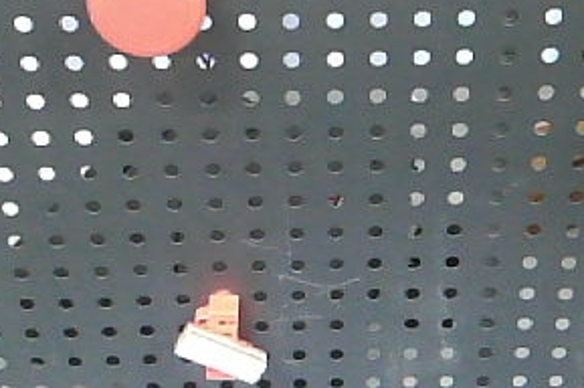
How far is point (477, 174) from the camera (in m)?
0.39
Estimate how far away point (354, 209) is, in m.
0.39
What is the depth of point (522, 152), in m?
0.38
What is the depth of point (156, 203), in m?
0.39
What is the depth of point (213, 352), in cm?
40.3
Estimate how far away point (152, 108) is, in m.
0.37
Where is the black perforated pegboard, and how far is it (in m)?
(437, 65), 0.366 m
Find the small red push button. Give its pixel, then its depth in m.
(144, 3), 0.326 m
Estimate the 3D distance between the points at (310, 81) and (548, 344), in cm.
16.2
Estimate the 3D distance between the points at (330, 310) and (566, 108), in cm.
13.1
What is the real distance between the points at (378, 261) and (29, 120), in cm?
14.9
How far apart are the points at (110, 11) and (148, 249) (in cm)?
11.6
